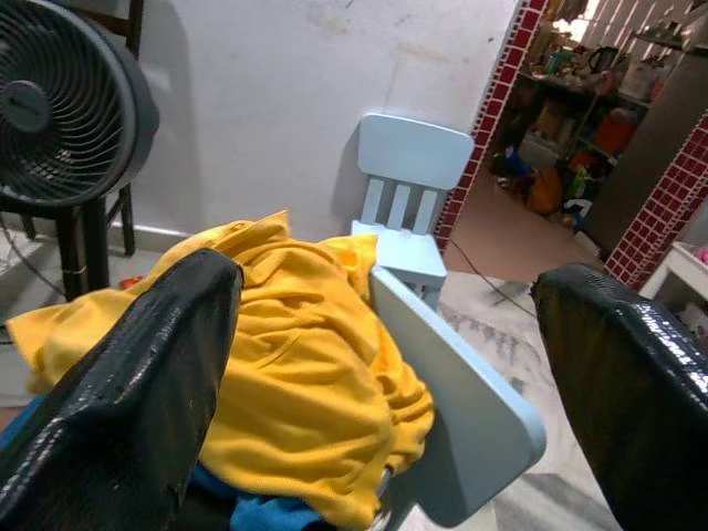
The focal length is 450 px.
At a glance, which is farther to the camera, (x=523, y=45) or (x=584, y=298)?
(x=523, y=45)

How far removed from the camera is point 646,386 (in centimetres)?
6.7

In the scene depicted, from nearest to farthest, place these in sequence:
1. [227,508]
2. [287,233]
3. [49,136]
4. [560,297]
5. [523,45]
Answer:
[560,297]
[227,508]
[287,233]
[49,136]
[523,45]

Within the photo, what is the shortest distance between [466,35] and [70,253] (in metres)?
1.178

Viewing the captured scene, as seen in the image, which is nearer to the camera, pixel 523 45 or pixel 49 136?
pixel 49 136

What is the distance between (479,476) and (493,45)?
1235 millimetres

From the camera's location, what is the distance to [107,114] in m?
0.592

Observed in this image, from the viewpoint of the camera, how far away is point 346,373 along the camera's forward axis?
1.219 feet

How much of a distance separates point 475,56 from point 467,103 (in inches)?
5.20

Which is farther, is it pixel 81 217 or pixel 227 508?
pixel 81 217

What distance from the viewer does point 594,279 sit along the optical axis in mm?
85

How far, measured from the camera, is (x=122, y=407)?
2.24 inches

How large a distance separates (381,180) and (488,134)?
14.50 inches

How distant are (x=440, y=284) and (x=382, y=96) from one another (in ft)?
1.923

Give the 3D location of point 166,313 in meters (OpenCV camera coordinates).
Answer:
(-0.029, 0.008, 0.070)

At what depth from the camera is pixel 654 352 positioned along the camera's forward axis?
0.066m

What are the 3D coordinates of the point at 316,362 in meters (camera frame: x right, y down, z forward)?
(-0.030, 0.082, 0.364)

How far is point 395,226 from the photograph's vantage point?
1.483 meters

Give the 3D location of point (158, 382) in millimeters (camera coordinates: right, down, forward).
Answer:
(-27, 17, 63)

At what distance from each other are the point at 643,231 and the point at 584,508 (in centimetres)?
112.8

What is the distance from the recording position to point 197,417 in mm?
77

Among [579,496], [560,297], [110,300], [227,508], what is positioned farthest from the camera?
[579,496]

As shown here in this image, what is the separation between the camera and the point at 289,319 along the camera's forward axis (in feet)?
1.238
